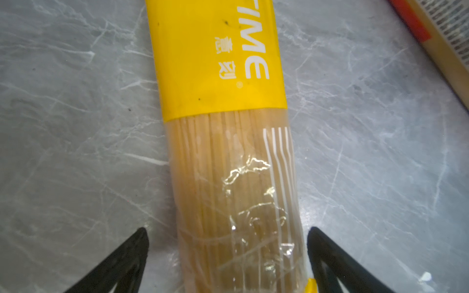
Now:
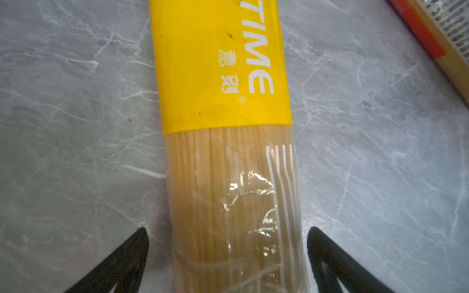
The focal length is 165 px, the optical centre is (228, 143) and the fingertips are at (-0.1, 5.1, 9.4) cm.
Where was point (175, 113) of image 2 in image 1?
[176, 100]
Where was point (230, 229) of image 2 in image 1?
[232, 206]
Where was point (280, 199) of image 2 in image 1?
[277, 178]
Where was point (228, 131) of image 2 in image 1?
[227, 116]
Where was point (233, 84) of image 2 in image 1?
[230, 70]
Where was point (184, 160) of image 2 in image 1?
[186, 144]
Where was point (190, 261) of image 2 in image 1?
[196, 237]
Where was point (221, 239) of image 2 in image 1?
[223, 215]
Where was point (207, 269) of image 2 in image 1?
[211, 243]
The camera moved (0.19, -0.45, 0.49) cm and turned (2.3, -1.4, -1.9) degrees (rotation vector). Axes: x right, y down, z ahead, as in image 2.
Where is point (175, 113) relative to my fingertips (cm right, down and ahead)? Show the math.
Same point in image 1: (176, 100)
Lens distortion: small
Without the rotation = (176, 100) rotated by (-2.3, 1.4, 1.9) degrees = (182, 106)
Disparity in x = 182 − 175 = 7 px, too small to triangulate
Estimated depth ≈ 8.4 cm
Right of the camera = (x − centre x) × depth ÷ focal length = (175 − 228) × 8.4 ÷ 165 = -2.7 cm
Down from the camera = (y − centre y) × depth ÷ focal length = (113 − 143) × 8.4 ÷ 165 = -1.5 cm
From the fingertips = (right, down, depth) − fingertips = (-2.7, -1.5, 8.4) − (-0.1, 5.1, 9.4) = (-2.6, -6.6, -1.0) cm
Is that point where the fingertips would close? no
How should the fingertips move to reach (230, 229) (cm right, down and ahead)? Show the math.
Same point in image 1: (232, 206)
Lens distortion: small
Without the rotation = (232, 206) rotated by (-2.3, 1.4, 1.9) degrees = (234, 214)
Disparity in y = 214 − 229 = -15 px
Pixels from centre = 214 − 143 = 71 px
Depth = (focal length × move down − pixels from centre × move ahead) ÷ disparity = (165 × (-0.45) − 71 × 0.49) ÷ (-15) = (-74.25 − 34.79) ÷ (-15) = -109.04 ÷ (-15) = 7.3 cm
Right of the camera ≈ 0.1 cm
Down from the camera ≈ 3.5 cm
From the fingertips = (right, down, depth) − fingertips = (0.1, 3.5, 7.3) − (-0.1, 5.1, 9.4) = (0.2, -1.6, -2.1) cm
Is that point where the fingertips would close? no
